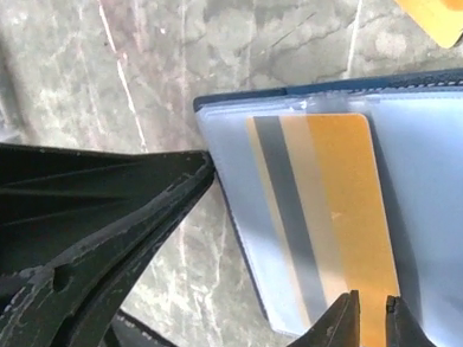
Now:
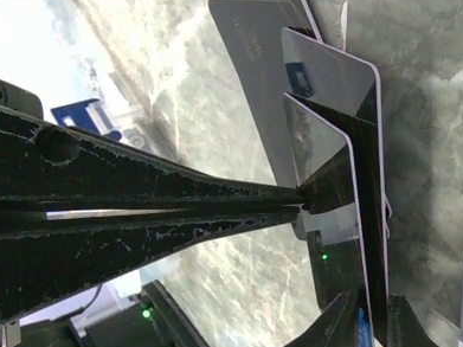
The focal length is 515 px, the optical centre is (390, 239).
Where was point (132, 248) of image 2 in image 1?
moved
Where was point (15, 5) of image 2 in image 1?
out of view
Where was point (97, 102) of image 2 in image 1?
out of view
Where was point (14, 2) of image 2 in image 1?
out of view
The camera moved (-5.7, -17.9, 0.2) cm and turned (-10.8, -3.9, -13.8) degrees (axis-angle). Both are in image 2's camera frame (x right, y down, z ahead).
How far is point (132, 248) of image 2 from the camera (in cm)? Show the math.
Match in image 1: it moved, so can't triangulate
Depth ≈ 12.8 cm
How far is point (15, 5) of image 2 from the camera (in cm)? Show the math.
Match in image 1: out of view, so can't triangulate
Depth ≈ 28.9 cm
